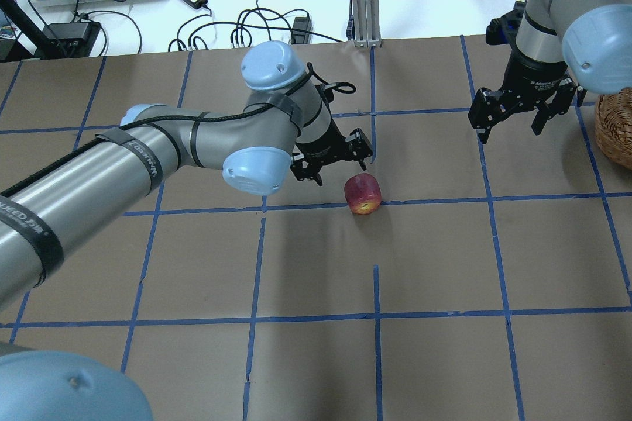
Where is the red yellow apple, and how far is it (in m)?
(362, 191), 0.827 m
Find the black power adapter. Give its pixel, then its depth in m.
(62, 40), 1.230 m
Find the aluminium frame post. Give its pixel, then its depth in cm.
(366, 13), 97.3 cm
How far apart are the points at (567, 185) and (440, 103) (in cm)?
34.4
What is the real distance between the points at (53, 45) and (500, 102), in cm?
134.1
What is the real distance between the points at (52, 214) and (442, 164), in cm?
72.1
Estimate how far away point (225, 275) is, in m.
0.834
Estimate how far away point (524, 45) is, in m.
0.510
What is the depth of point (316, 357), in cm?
76.4
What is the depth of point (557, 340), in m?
0.748
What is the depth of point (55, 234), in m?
0.350
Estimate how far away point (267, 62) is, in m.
0.515
